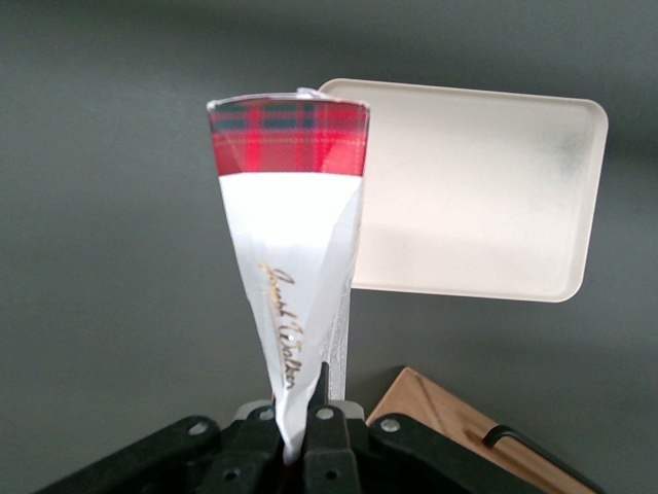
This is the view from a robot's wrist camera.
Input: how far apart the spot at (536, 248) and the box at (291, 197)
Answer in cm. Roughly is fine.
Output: Looks like 52 cm.
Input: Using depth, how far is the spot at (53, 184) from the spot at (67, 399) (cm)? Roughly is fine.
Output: I get 30 cm.
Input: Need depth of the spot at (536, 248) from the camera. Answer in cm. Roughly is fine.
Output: Its depth is about 54 cm.
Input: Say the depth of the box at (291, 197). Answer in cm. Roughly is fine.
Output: The camera is 11 cm from the box at (291, 197).
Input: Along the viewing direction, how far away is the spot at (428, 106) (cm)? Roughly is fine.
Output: 51 cm.
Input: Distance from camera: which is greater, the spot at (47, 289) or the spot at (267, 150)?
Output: The spot at (47, 289) is further.
